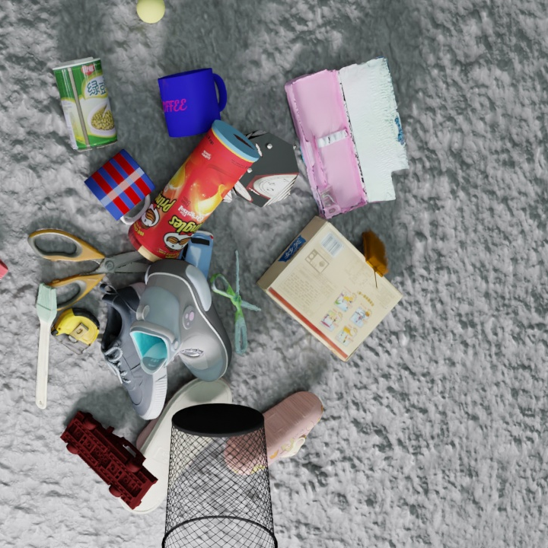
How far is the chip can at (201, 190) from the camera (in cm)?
101.7
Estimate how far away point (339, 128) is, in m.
1.075
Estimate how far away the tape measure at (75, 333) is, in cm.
109.2
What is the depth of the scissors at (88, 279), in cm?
108.6
